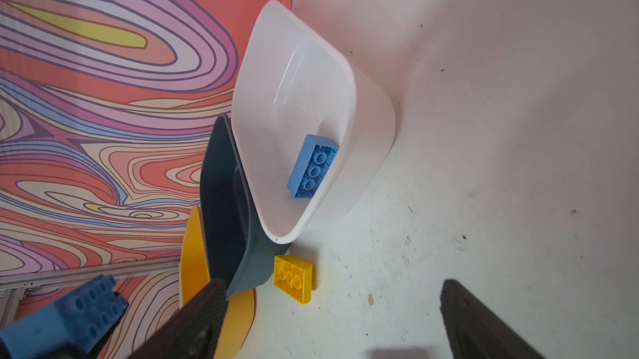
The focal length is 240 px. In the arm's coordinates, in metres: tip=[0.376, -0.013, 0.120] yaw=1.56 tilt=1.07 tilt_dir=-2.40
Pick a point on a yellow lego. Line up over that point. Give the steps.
Yellow lego: at (292, 276)
Spot straight below the gripper: (451, 260)
Offset right in the picture: about -0.165 m
Offset up in the picture: about -0.033 m
Picture right, in the arm's axes = (cos(yaw), sin(yaw)) = (cos(1.56), sin(1.56)) = (0.011, 1.000)
Picture up, in the arm's axes = (-sin(yaw), cos(yaw)) = (-1.000, 0.011)
Move = offset right * picture right + offset up * picture up = -0.165 * (0.011, 1.000) + (-0.033) * (-1.000, 0.011) = (0.031, -0.165) m
Goal = tip + move = (0.376, -0.013) + (0.031, -0.165) = (0.407, -0.178) m
Distance to move = sqrt(0.031^2 + (-0.165)^2) = 0.168 m
Lined up to begin with (within 0.02 m)? 0.168 >= 0.02, so no
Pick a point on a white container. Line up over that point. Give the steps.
White container: at (302, 92)
Spot straight below the gripper: (451, 260)
Offset right in the picture: about -0.171 m
Offset up in the picture: about 0.177 m
Picture right, in the arm's axes = (cos(yaw), sin(yaw)) = (cos(1.56), sin(1.56)) = (0.011, 1.000)
Picture up, in the arm's axes = (-sin(yaw), cos(yaw)) = (-1.000, 0.011)
Move = offset right * picture right + offset up * picture up = -0.171 * (0.011, 1.000) + 0.177 * (-1.000, 0.011) = (-0.179, -0.169) m
Goal = tip + move = (0.376, -0.013) + (-0.179, -0.169) = (0.197, -0.182) m
Distance to move = sqrt((-0.179)^2 + (-0.169)^2) = 0.246 m
Lined up to begin with (within 0.02 m)? 0.246 >= 0.02, so no
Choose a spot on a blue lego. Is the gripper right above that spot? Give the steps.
Blue lego: at (319, 149)
Spot straight below the gripper: (451, 260)
Offset right in the picture: about -0.111 m
Offset up in the picture: about 0.090 m
Picture right, in the arm's axes = (cos(yaw), sin(yaw)) = (cos(1.56), sin(1.56)) = (0.011, 1.000)
Picture up, in the arm's axes = (-sin(yaw), cos(yaw)) = (-1.000, 0.011)
Move = offset right * picture right + offset up * picture up = -0.111 * (0.011, 1.000) + 0.090 * (-1.000, 0.011) = (-0.091, -0.110) m
Goal = tip + move = (0.376, -0.013) + (-0.091, -0.110) = (0.285, -0.123) m
Distance to move = sqrt((-0.091)^2 + (-0.110)^2) = 0.143 m
Lined up (within 0.02 m)? 0.143 >= 0.02, so no
